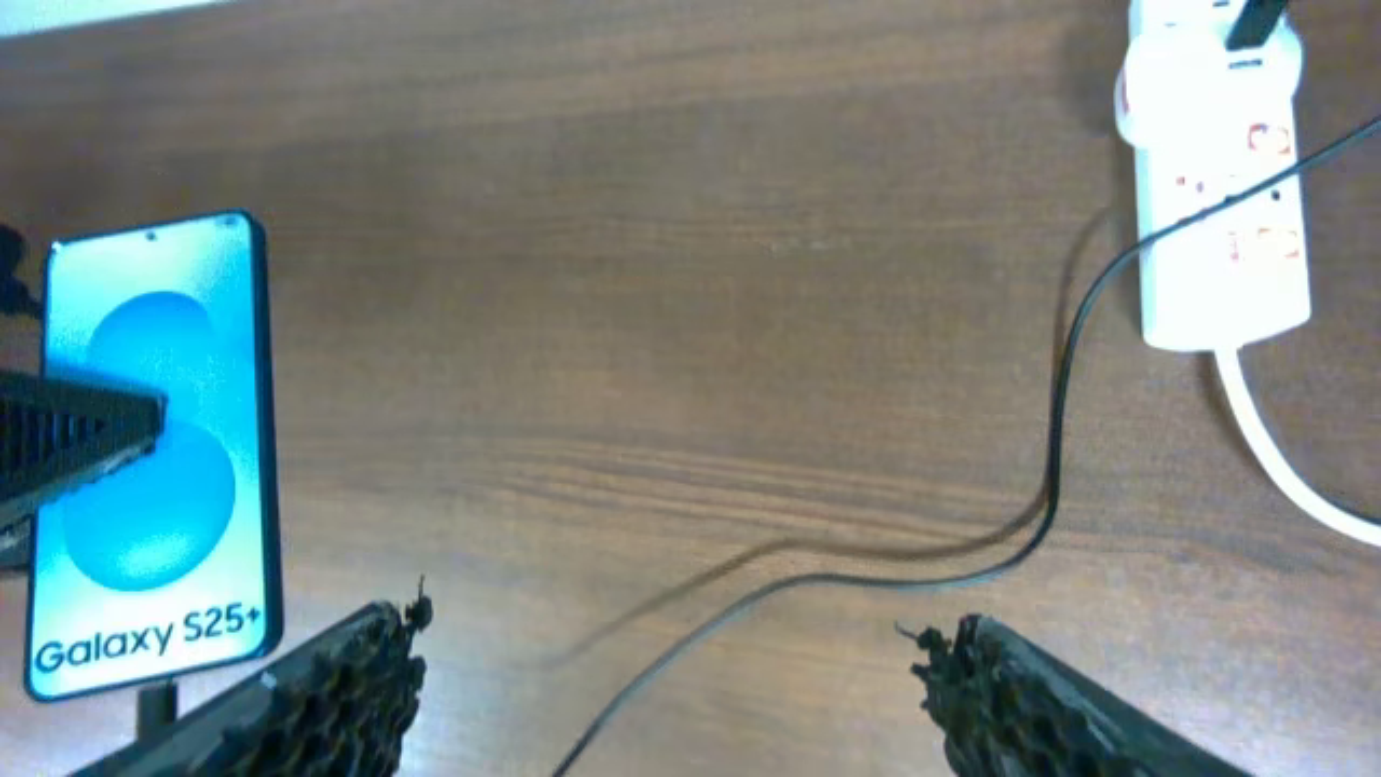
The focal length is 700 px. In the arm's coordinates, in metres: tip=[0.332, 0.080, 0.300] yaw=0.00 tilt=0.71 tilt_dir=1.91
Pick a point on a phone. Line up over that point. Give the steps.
Phone: at (156, 590)
Where the gripper would land: (840, 575)
Gap right in the image ≈ -0.195 m
Gap up in the image ≈ -0.001 m
Image right, in the arm's axes = (cos(yaw), sin(yaw)) = (cos(0.00), sin(0.00)) = (1.000, 0.000)
Image up, in the arm's axes = (-sin(yaw), cos(yaw)) = (0.000, 1.000)
Move = gap right * image right + gap up * image up = -0.195 * (1.000, 0.000) + (-0.001) * (0.000, 1.000) = (-0.195, -0.001) m
New position = tip + move = (0.332, 0.080) + (-0.195, -0.001) = (0.137, 0.079) m
Length of the move = sqrt((-0.195)^2 + (-0.001)^2) = 0.195 m
Already lined up (within 0.02 m)? 0.195 >= 0.02, so no
